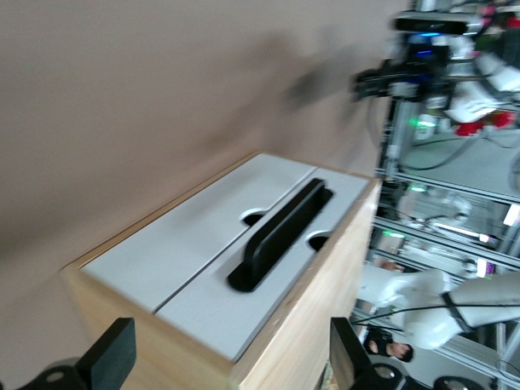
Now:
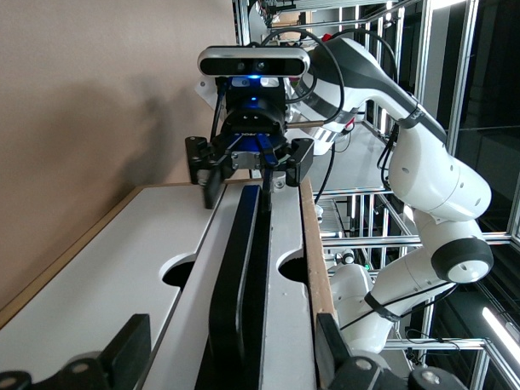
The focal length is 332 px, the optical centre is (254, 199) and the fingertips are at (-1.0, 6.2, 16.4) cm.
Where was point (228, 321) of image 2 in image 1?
[252, 249]
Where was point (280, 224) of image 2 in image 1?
[329, 211]
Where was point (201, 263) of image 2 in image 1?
[267, 218]
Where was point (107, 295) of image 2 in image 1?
[210, 218]
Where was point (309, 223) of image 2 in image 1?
[349, 216]
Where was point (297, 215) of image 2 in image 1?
[344, 208]
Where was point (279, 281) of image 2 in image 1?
[303, 245]
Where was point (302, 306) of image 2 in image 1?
[305, 261]
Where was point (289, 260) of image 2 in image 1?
[320, 236]
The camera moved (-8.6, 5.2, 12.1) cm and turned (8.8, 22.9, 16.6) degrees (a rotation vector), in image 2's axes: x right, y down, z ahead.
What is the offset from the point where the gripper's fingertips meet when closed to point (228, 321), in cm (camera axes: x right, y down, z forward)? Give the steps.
Match in image 1: (252, 249)
Lens distortion: small
Without the rotation = (252, 249) rotated by (-8.8, -22.9, -16.6) degrees = (135, 328)
Disparity in x = 135 - 228 = -93 px
Pixels from centre = 135 - 254 = -119 px
Depth = (focal length * move right - pixels from centre * move ahead) / disparity = (332 * (-8.6) - (-119) * 12.1) / (-93) = (-2855.2 - (-1439.9)) / (-93) = -1415.3 / (-93) = 15.2 cm
Right of the camera = (x - centre x) * depth / focal length = (228 - 254) * 15.2 / 332 = -1.2 cm
Down from the camera = (y - centre y) * depth / focal length = (321 - 199) * 15.2 / 332 = 5.6 cm
From the fingertips = (right, down, depth) - fingertips = (-1.2, 5.6, 15.2) - (-1.0, 6.2, 16.4) = (-0.2, -0.6, -1.2) cm
Would closing now pinch that exact spot? yes
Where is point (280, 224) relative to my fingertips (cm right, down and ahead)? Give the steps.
Match in image 1: (329, 211)
Lens distortion: small
Without the rotation = (329, 211) rotated by (-8.8, -22.9, -16.6) degrees = (204, 259)
Disparity in x = 204 - 280 = -76 px
Pixels from centre = 204 - 254 = -50 px
Depth = (focal length * move right - pixels from centre * move ahead) / disparity = (332 * (-8.6) - (-50) * 12.1) / (-76) = (-2855.2 - (-605)) / (-76) = -2250.2 / (-76) = 29.6 cm
Right of the camera = (x - centre x) * depth / focal length = (280 - 254) * 29.6 / 332 = 2.3 cm
Down from the camera = (y - centre y) * depth / focal length = (224 - 199) * 29.6 / 332 = 2.2 cm
From the fingertips = (right, down, depth) - fingertips = (2.3, 2.2, 29.6) - (-1.0, 6.2, 16.4) = (3.3, -4.0, 13.2) cm
Would closing now pinch that exact spot? no
